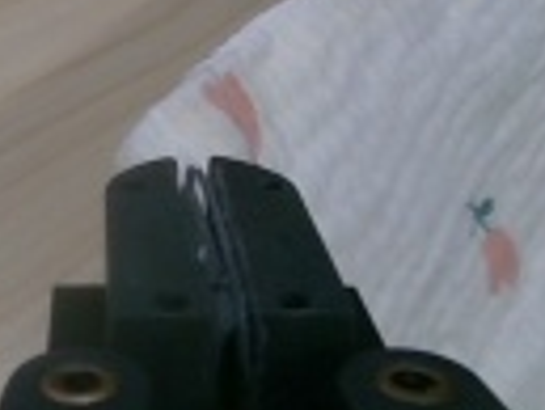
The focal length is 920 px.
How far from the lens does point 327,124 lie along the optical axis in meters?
0.170

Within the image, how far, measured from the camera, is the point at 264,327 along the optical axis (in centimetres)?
8.0

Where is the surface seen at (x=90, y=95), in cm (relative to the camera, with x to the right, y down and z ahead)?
(-5.5, -3.3, 27.0)

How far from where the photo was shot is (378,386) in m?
0.075

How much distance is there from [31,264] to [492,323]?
111 millimetres

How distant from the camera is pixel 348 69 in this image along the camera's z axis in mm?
177

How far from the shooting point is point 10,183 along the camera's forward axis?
0.775ft

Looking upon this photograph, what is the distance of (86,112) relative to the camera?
26.5cm

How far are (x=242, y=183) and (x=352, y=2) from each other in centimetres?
8.6

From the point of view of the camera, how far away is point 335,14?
17.8 cm

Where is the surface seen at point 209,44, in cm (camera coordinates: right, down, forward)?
(-2.2, -5.4, 30.8)

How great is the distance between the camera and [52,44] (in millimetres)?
279

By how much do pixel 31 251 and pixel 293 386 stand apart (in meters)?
0.157

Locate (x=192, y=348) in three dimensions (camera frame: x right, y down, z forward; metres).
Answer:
(-0.007, 0.012, 0.079)

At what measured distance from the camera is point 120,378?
7.2 centimetres
